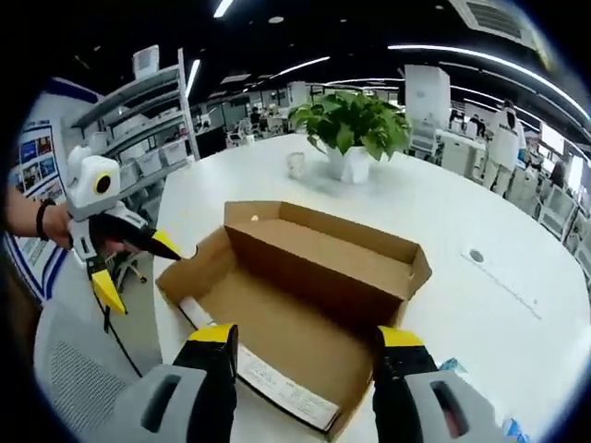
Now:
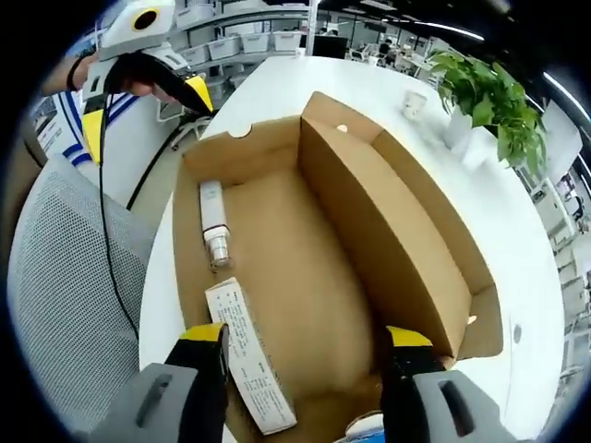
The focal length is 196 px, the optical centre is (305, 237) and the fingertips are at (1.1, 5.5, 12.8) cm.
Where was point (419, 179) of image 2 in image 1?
[324, 221]
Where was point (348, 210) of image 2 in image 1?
[287, 270]
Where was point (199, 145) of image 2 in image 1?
[167, 272]
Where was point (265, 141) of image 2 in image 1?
[209, 252]
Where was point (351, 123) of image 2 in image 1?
[259, 211]
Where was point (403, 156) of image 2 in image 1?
[305, 213]
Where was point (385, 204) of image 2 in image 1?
[309, 253]
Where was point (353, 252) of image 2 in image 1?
[307, 295]
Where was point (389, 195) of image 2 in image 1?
[309, 245]
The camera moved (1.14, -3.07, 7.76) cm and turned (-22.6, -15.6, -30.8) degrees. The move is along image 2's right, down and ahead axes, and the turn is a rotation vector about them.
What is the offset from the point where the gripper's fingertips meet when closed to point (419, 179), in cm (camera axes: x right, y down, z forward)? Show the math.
In image 1: (324, 221)
Lens distortion: too large to triangulate
Depth ≈ 24.1 cm
Right of the camera ≈ 16.7 cm
Down from the camera ≈ -8.5 cm
Offset = (right, down, depth) − fingertips = (16.7, -8.5, 24.1) − (1.1, 5.5, 12.8) = (15.6, -14.0, 11.3) cm
Between the fingers? no
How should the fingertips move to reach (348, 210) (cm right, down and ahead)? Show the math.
In image 1: (287, 270)
Lens distortion: small
Without the rotation = (287, 270) rotated by (22.6, 15.6, 30.8) degrees = (345, 195)
Shift in y = 195 − 210 = -15 px
Pixels from centre = 195 − 237 = -42 px
Depth = (focal length × move down − pixels from centre × move ahead) ÷ shift = (196 × (-3.07) − (-42) × 7.76) ÷ (-15) = (-601.72 − (-325.92)) ÷ (-15) = -275.8 ÷ (-15) = 18.4 cm
Right of the camera ≈ 4.2 cm
Down from the camera ≈ -2.6 cm
Offset = (right, down, depth) − fingertips = (4.2, -2.6, 18.4) − (1.1, 5.5, 12.8) = (3.1, -8.1, 5.6) cm
Between the fingers? no
